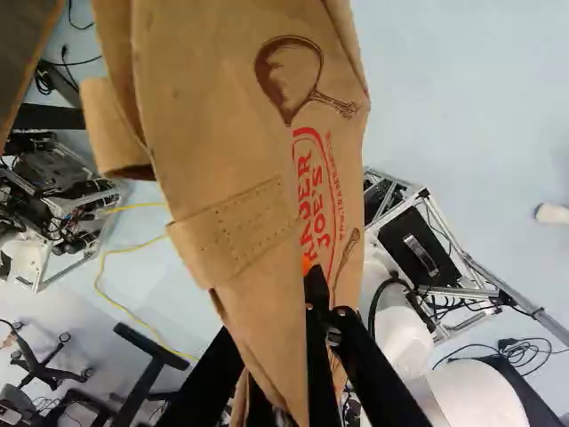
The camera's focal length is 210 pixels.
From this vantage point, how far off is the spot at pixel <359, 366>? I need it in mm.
100 mm
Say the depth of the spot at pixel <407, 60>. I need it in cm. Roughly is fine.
91 cm
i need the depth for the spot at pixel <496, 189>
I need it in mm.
1099 mm
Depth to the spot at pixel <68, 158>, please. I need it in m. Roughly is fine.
0.96 m
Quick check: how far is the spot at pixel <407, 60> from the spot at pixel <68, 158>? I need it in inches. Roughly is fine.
63 in
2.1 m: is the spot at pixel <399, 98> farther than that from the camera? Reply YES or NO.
NO
